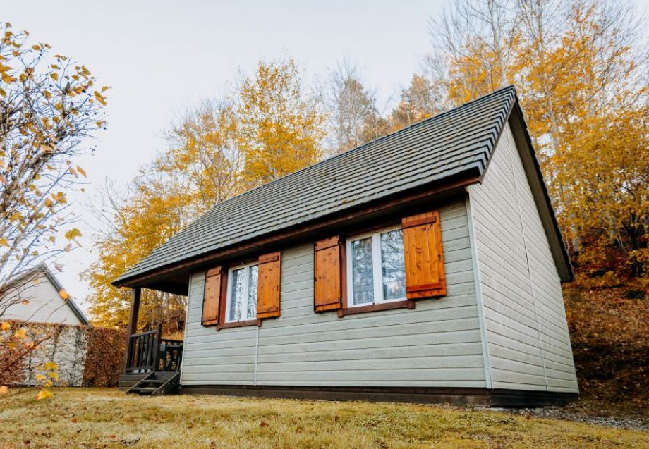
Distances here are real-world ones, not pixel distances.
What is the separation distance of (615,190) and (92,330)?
17374 millimetres

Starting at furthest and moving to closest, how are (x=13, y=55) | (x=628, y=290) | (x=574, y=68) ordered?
(x=574, y=68) → (x=628, y=290) → (x=13, y=55)

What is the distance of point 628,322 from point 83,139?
12.9 m

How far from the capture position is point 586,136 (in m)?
13.1

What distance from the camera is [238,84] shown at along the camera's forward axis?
19.4 meters

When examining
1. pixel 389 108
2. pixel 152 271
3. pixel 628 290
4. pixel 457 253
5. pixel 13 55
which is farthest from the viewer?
pixel 389 108

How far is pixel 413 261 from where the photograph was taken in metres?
6.43

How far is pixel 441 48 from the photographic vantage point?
1839 centimetres

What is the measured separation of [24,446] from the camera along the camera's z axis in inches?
127

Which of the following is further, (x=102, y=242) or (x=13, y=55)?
(x=102, y=242)

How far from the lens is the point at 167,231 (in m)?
18.7

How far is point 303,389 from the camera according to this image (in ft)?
23.3

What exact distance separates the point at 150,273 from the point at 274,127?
10.0m

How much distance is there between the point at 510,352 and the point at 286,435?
422 centimetres

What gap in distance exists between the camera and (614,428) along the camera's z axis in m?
4.92

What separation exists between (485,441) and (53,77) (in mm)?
4491

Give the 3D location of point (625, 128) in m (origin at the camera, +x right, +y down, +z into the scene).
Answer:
(8.81, -2.76, 13.07)

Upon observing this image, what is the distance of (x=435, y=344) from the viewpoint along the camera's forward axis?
5.99 meters

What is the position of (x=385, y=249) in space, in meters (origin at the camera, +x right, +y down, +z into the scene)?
(1.00, 0.45, 6.98)

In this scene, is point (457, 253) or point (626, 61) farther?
point (626, 61)

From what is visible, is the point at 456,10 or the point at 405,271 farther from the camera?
the point at 456,10

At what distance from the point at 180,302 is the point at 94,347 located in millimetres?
8028

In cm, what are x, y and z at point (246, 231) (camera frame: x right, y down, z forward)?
(-171, 17, 885)
